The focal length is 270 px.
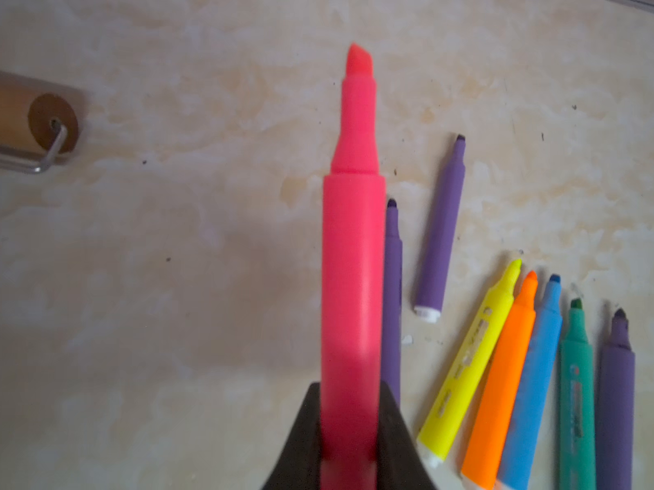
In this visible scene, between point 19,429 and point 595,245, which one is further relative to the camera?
point 595,245

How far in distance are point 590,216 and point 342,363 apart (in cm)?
23.4

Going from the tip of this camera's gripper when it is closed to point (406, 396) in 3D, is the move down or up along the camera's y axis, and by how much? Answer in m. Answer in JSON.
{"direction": "down", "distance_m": 0.030}

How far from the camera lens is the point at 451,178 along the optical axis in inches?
6.89

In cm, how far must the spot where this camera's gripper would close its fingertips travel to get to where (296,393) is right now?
6.1

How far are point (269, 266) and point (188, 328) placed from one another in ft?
0.166

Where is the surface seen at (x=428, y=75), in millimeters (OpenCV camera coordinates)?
(79, -122, 205)

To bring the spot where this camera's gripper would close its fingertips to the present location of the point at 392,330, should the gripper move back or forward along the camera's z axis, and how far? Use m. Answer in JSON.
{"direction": "forward", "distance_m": 0.053}

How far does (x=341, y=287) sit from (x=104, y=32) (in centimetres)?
23.4

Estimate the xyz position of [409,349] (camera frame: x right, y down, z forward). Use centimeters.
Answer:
(4.9, 5.7, 15.9)

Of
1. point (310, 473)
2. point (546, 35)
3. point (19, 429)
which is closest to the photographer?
point (310, 473)

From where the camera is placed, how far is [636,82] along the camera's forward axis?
227 mm

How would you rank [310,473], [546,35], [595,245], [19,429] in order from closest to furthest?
1. [310,473]
2. [19,429]
3. [595,245]
4. [546,35]

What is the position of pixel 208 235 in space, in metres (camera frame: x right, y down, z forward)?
(-0.067, -0.005, 0.162)

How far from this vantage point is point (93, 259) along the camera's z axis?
6.07 inches

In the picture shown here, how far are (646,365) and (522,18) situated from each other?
0.275m

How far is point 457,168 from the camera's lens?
176 millimetres

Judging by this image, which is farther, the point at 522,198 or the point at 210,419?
the point at 522,198

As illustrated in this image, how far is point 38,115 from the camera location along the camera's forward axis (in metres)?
0.145

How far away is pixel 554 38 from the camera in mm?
228

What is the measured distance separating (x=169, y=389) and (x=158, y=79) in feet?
0.567

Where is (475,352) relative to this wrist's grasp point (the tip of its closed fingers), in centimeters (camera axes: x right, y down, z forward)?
(7.7, 0.7, 5.4)

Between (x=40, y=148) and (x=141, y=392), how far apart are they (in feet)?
0.413

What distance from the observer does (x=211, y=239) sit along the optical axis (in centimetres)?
16.2

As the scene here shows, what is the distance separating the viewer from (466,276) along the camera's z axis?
17.2 centimetres

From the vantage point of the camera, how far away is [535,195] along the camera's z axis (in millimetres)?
190

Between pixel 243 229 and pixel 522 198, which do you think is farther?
pixel 522 198
